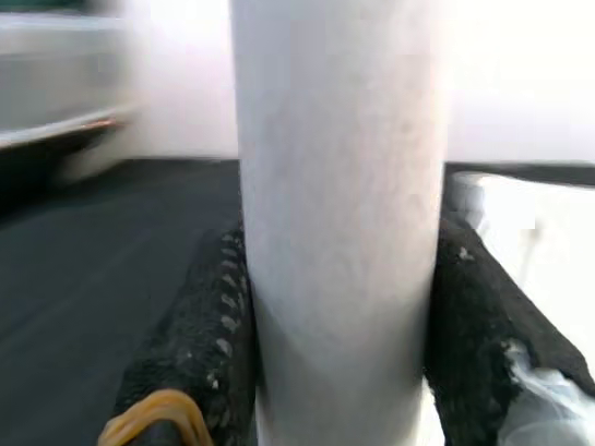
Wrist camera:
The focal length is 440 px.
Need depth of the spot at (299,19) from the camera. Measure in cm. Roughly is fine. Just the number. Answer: 5
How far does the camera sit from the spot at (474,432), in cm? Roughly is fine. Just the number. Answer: 6
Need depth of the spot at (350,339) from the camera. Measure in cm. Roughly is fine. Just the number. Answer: 7
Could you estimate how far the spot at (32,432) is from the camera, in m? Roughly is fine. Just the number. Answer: 0.25
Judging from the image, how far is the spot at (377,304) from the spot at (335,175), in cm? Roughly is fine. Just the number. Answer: 2
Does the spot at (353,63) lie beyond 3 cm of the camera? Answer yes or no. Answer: yes
